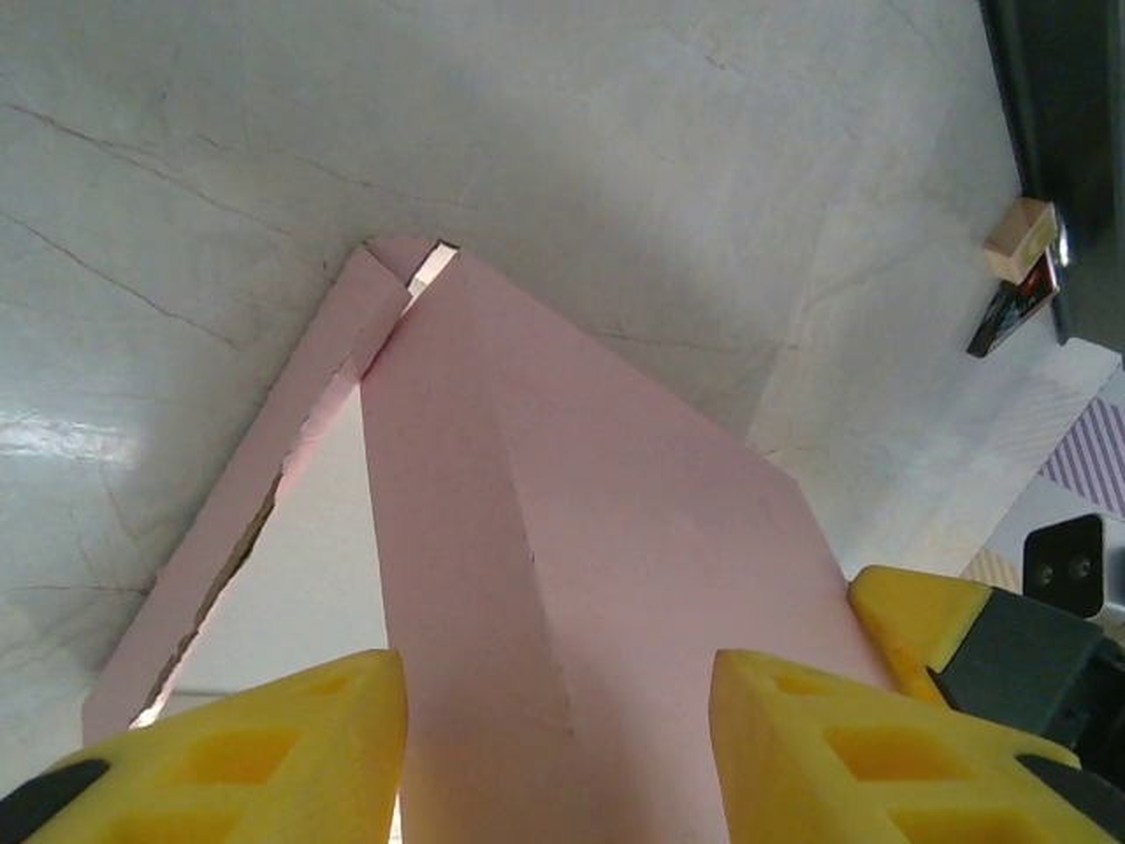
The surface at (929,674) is 10.8 cm above the table.
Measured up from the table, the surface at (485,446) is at 6.3 cm.
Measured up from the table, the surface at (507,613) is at 8.7 cm.
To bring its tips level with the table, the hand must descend 10.2 cm.
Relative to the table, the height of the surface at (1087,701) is 13.9 cm.
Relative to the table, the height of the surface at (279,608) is 0.0 cm.
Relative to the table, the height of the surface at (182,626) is 1.9 cm.
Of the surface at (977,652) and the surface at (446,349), the surface at (446,349) is lower.
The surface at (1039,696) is 13.1 cm above the table.
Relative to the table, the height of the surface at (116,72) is 0.0 cm.
